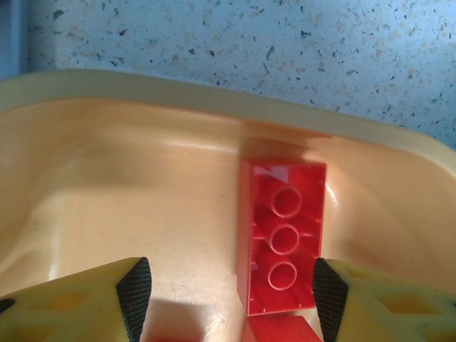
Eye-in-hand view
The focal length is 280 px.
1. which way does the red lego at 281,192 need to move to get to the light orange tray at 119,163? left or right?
left
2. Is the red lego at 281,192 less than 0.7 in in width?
no
